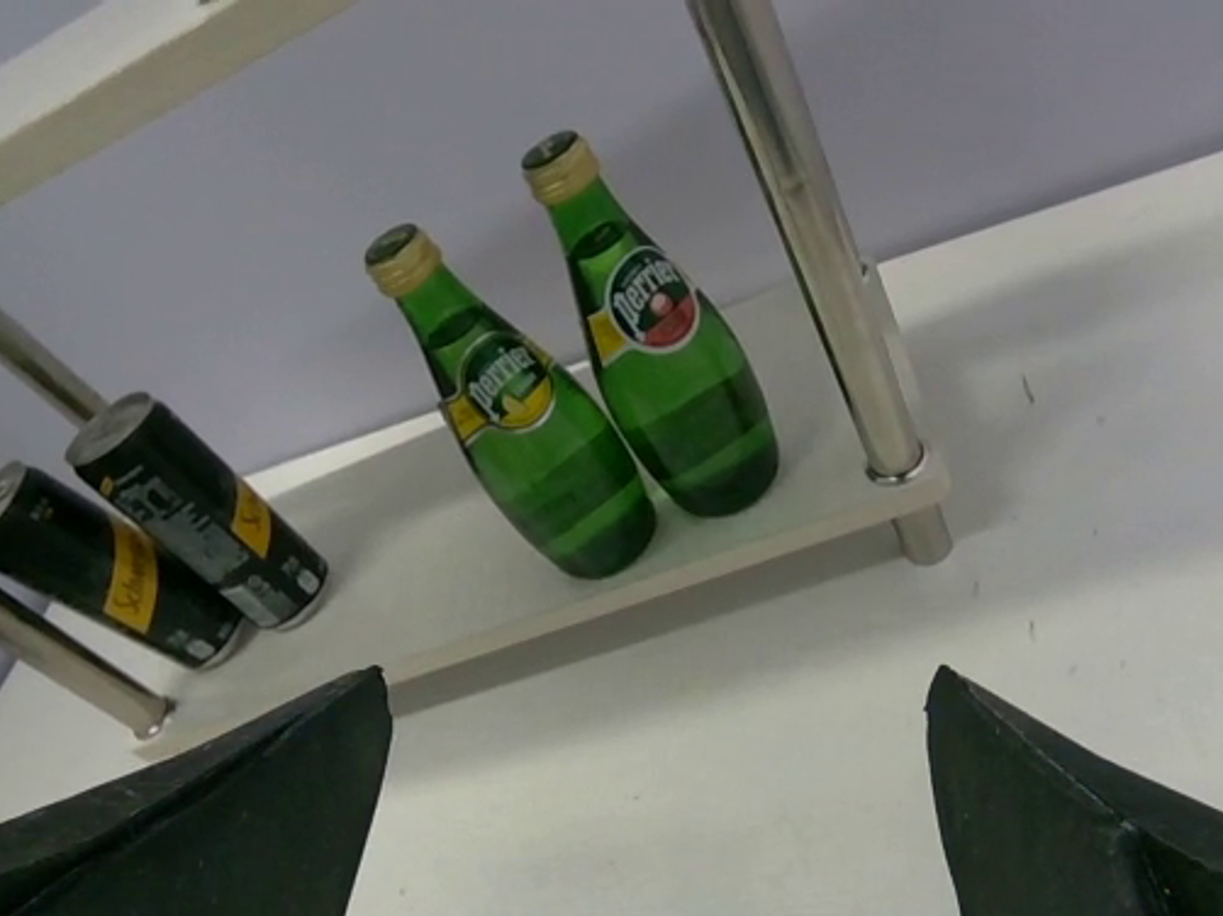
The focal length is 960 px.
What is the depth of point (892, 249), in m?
0.662
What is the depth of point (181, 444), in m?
0.495
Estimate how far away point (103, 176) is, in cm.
65.6
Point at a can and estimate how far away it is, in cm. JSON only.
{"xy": [140, 456], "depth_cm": 48.0}
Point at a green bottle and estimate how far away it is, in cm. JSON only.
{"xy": [676, 378], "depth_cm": 41.3}
